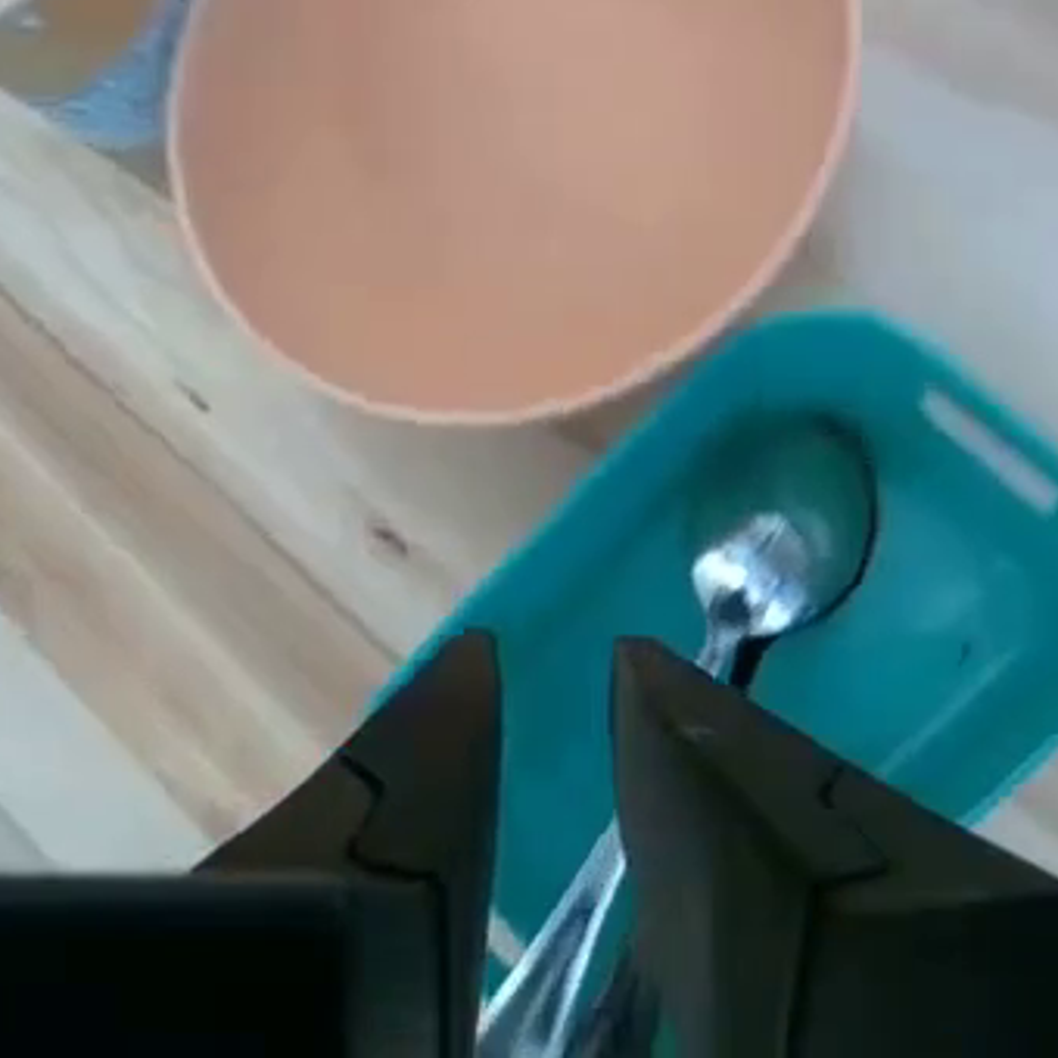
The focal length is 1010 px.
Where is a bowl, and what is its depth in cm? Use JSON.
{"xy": [508, 138], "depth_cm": 27.4}
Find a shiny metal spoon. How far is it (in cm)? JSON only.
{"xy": [751, 574], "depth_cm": 23.7}
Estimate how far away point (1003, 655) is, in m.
0.23
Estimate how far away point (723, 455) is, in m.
0.25
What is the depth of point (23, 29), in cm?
20.6
